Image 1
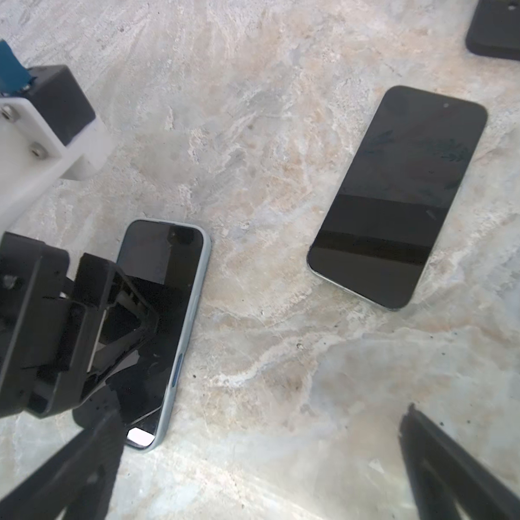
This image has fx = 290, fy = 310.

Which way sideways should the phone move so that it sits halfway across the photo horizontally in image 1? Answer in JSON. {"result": "left"}
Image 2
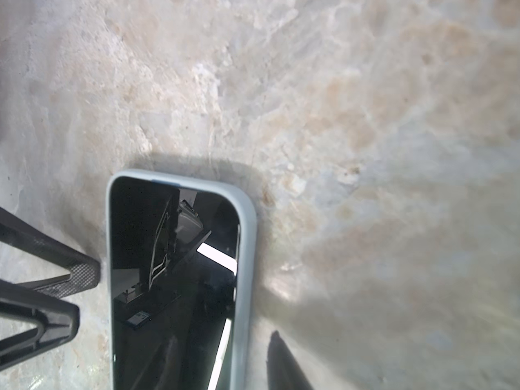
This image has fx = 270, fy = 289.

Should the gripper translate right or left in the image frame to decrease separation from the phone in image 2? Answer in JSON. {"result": "left"}
